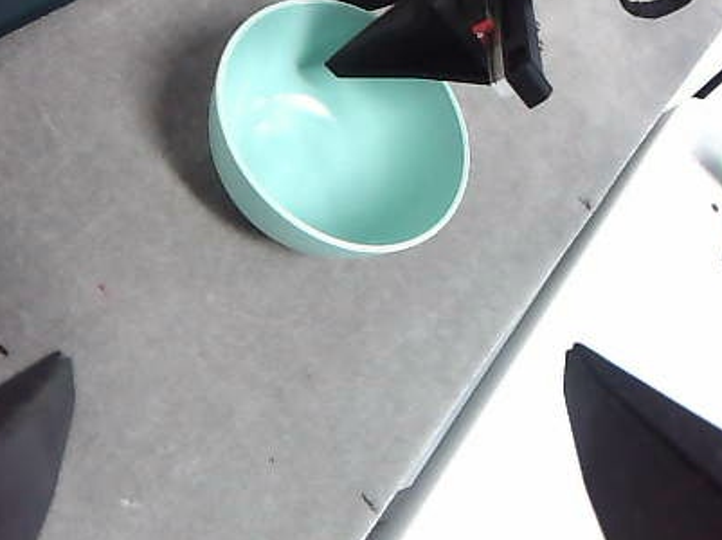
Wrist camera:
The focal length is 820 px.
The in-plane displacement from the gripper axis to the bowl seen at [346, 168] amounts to 0.011 m to the right and 0.066 m down.
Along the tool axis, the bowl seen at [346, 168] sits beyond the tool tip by 0.270 m.
